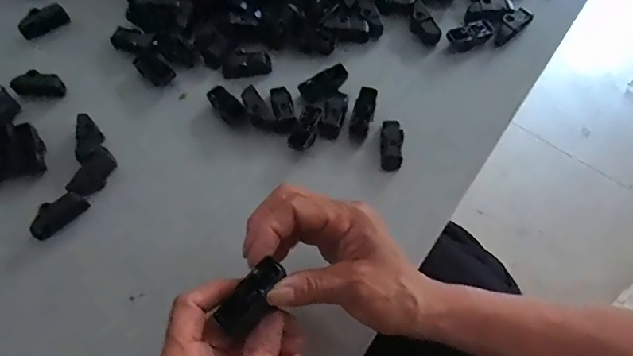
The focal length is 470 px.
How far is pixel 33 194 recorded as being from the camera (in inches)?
15.37

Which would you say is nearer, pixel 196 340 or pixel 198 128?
pixel 196 340

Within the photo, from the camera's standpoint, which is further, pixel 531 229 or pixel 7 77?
pixel 531 229

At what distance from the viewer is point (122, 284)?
14.51 inches

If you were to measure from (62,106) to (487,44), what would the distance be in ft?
1.334

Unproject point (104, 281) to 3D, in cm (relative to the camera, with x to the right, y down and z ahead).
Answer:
(-16.7, 8.2, 36.8)

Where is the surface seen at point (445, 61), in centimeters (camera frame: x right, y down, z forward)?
(12.5, -11.2, 45.0)

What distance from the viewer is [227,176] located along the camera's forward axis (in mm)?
399

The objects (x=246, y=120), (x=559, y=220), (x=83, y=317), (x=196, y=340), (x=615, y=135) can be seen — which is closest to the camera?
(x=196, y=340)

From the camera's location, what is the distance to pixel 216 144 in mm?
411

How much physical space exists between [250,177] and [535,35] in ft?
1.032

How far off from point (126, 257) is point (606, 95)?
1.139 metres

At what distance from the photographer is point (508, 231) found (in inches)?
38.70

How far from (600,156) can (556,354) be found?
92.5 centimetres

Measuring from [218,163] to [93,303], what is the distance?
0.146 metres

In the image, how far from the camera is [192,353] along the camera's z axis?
0.264 meters

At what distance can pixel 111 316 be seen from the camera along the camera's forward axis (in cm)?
35.8

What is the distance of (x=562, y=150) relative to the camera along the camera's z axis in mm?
1059

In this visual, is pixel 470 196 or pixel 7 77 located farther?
pixel 470 196

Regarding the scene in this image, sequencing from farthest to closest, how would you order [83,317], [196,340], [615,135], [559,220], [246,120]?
1. [615,135]
2. [559,220]
3. [246,120]
4. [83,317]
5. [196,340]

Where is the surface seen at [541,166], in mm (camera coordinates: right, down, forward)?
(498, -26, 1036)

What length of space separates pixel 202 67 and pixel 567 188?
0.873m

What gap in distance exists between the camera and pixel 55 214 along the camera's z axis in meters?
0.380
